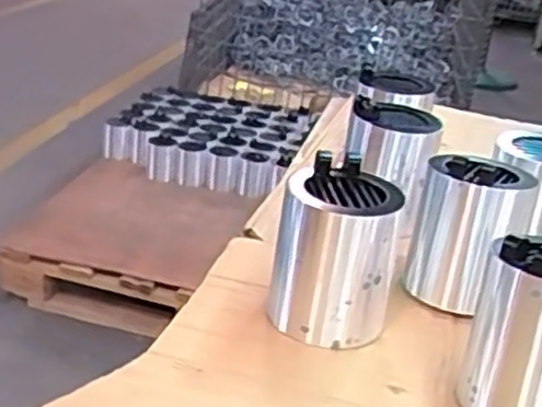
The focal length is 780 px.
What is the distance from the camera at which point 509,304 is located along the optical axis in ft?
1.60

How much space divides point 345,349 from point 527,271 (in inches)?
6.27

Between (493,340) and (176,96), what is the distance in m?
2.35

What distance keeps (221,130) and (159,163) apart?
0.796ft

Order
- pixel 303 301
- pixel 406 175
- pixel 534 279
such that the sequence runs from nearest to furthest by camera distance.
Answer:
pixel 534 279 → pixel 303 301 → pixel 406 175

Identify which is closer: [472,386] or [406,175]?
[472,386]

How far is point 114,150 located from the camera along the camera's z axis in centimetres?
254.0

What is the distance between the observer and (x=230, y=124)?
8.523 feet

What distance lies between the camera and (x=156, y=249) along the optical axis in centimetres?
190.8

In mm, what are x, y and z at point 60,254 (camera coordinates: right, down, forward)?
(-514, 124, 1876)

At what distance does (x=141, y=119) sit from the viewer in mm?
2574

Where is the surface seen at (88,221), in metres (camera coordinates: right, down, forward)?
(-0.500, 0.049, 2.104)

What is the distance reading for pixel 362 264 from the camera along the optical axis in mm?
554

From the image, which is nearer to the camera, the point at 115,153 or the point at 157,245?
the point at 157,245

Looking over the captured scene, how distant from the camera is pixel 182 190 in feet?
7.70

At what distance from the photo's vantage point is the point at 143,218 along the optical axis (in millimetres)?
2139

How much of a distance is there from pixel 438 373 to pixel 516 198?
0.499 feet

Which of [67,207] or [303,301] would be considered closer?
[303,301]

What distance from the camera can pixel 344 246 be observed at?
55.0cm

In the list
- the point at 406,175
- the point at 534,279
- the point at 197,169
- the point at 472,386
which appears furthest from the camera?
the point at 197,169

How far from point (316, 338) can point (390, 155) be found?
238 mm

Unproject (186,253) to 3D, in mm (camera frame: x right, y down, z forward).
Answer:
(-206, 121, 1883)
